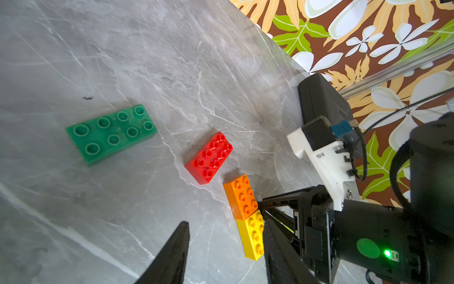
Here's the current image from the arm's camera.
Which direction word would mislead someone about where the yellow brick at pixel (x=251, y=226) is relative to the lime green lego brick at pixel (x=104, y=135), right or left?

Left.

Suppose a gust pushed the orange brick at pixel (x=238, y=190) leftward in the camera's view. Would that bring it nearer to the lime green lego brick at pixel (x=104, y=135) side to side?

Yes.

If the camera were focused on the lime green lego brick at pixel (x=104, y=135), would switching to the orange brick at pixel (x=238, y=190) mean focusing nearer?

No.

